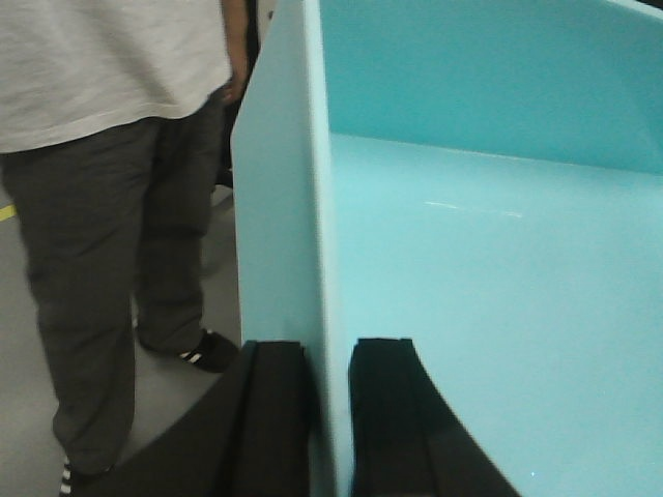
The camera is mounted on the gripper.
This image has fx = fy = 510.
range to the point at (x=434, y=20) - 18.0 cm
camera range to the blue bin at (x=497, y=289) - 23.5 cm
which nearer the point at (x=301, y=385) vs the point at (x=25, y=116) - the point at (x=301, y=385)
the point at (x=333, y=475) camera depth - 9.1 cm
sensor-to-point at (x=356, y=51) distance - 18.5 cm
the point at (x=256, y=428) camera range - 8.3 cm
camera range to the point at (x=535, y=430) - 21.8 cm
